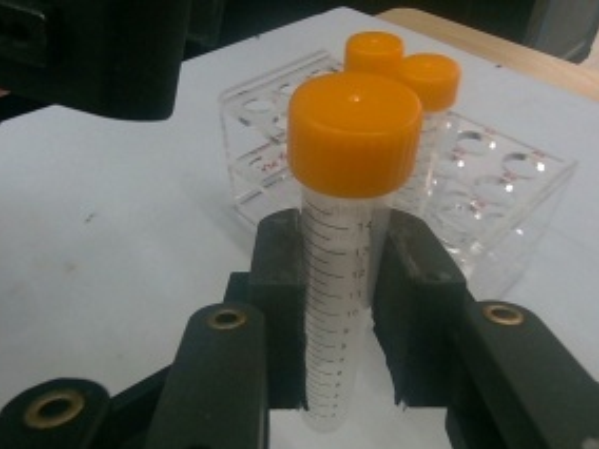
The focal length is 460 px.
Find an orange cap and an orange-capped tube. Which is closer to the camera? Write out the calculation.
Orange cap: pixel (353, 114), depth ≈ 6.2 cm
Orange-capped tube: pixel (376, 47), depth ≈ 15.9 cm
Depths: 6.2 < 15.9
Closer to the camera: orange cap
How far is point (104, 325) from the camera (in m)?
0.227
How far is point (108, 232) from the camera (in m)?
0.272
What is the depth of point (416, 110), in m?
0.063
